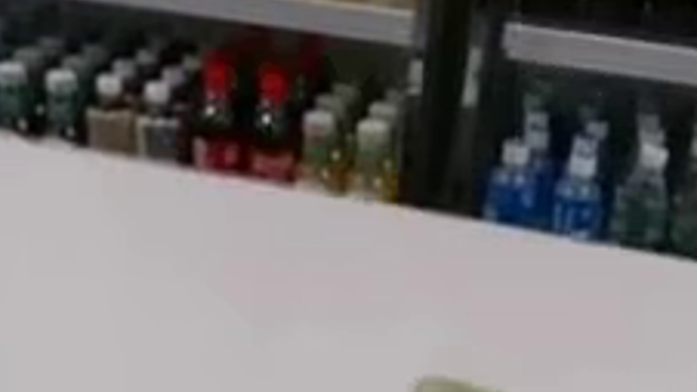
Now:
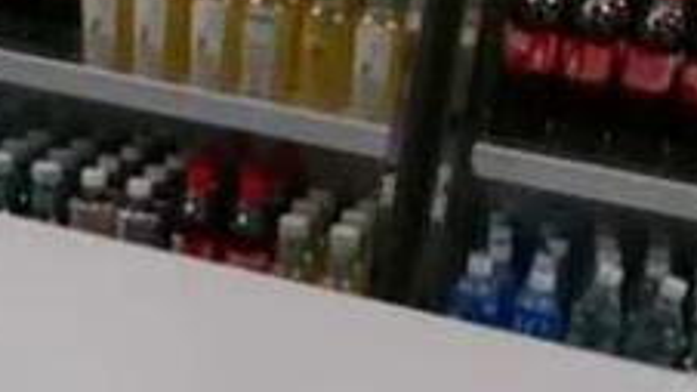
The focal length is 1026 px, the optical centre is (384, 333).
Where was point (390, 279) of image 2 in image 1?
[422, 172]
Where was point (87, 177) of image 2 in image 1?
[103, 84]
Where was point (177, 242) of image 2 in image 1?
[199, 147]
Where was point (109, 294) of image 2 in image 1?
[114, 219]
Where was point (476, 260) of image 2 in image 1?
[511, 149]
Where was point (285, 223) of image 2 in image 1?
[310, 121]
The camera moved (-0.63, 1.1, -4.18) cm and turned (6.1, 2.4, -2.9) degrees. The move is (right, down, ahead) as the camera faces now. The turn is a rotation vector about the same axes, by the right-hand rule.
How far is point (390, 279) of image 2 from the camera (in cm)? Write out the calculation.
Same point in image 1: (422, 172)
Lens distortion: small
Corrected for the turn = (422, 172) rotated by (-6.1, -2.4, 2.9) degrees = (384, 284)
Parallax in x = 384 - 390 = -6 px, too small to triangulate
Depth by eye ≈ 125.1 cm
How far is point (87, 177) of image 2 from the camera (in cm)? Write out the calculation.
Same point in image 1: (103, 84)
Lens distortion: small
Corrected for the turn = (103, 84) rotated by (-6.1, -2.4, 2.9) degrees = (73, 180)
Parallax in x = 73 - 87 = -14 px
Pixels from centre = 73 - 384 = -311 px
Depth = (focal length · move right - pixels from centre · move ahead) / parallax = (1026 · (-0.63) - (-311) · (-4.18)) / (-14) = (-646.38 - 1299.98) / (-14) = -1946.36 / (-14) = 139.0 cm
